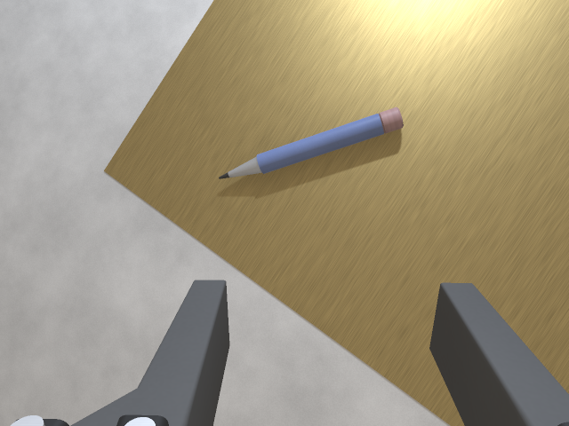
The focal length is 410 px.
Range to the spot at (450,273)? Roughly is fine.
10 in.

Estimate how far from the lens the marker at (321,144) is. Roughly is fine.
11 in.

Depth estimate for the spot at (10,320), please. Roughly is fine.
13 in.

